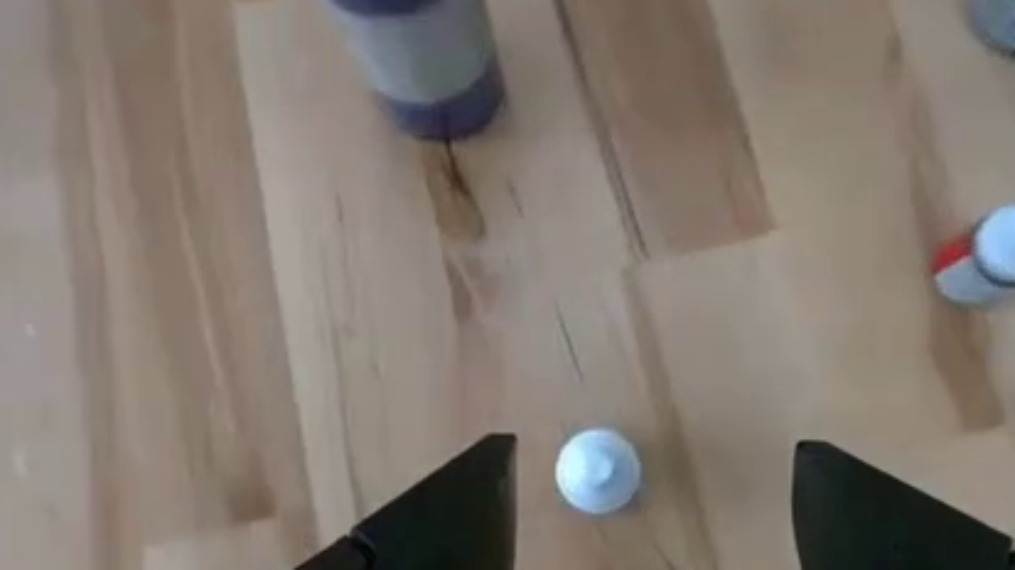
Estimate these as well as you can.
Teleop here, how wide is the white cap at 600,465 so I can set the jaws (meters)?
0.018m
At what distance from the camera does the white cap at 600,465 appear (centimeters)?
16.1cm
